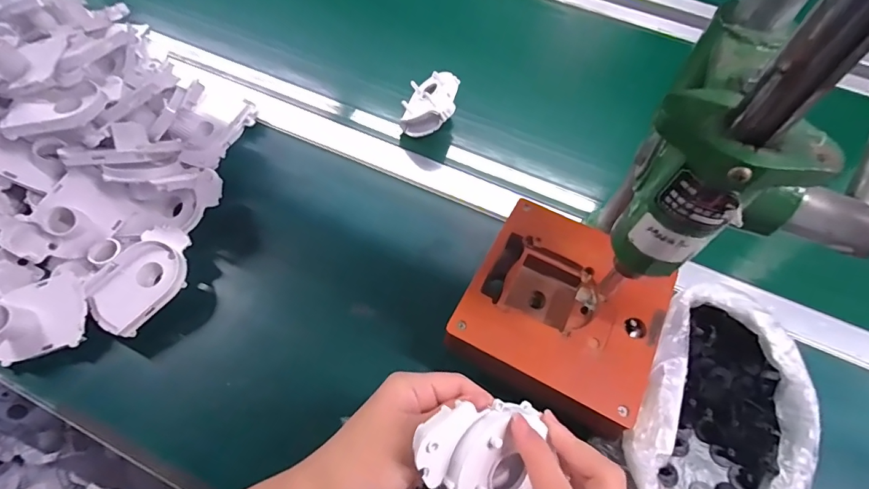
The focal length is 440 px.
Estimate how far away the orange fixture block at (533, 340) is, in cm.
37.2
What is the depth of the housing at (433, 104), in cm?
52.7
